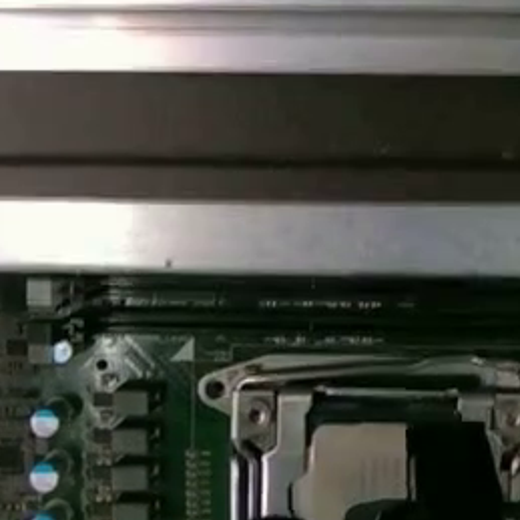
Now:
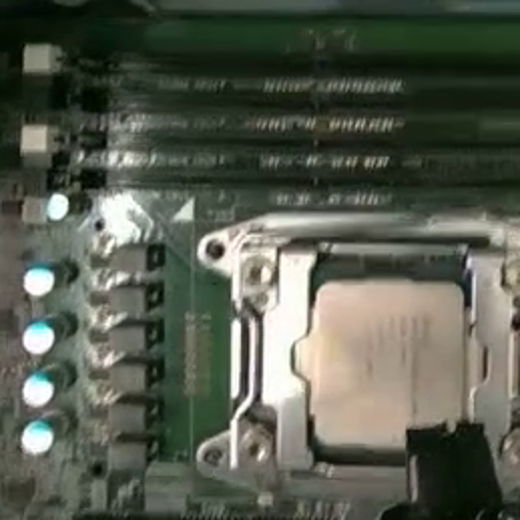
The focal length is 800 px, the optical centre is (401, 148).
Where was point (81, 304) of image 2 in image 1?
[84, 441]
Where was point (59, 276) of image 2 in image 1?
[63, 414]
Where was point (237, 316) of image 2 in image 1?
[237, 454]
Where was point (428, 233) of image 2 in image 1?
[420, 375]
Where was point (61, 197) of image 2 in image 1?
[65, 345]
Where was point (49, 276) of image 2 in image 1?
[54, 419]
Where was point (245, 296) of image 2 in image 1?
[244, 437]
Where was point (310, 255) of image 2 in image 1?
[306, 398]
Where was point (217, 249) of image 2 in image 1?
[216, 388]
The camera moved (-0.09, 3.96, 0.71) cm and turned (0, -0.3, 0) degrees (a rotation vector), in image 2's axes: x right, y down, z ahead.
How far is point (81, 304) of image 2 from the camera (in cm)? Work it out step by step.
Match in image 1: (84, 441)
Lens distortion: small
Without the rotation = (84, 441) rotated by (0, 0.3, 0) degrees = (89, 440)
Disparity in y = 440 - 304 = 136 px
Pixels from centre = 440 - 148 = 292 px
Depth = (focal length * move down - pixels from centre * move ahead) / disparity = (800 * 3.96 - 292 * 0.71) / 136 = (3168 - 207.32) / 136 = 2960.68 / 136 = 21.8 cm
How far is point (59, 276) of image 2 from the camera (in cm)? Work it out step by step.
Match in image 1: (63, 414)
Lens distortion: small
Without the rotation = (63, 414) rotated by (0, 0.3, 0) degrees = (68, 413)
Disparity in y = 413 - 276 = 137 px
Pixels from centre = 413 - 148 = 265 px
Depth = (focal length * move down - pixels from centre * move ahead) / disparity = (800 * 3.96 - 265 * 0.71) / 137 = (3168 - 188.15) / 137 = 2979.85 / 137 = 21.8 cm
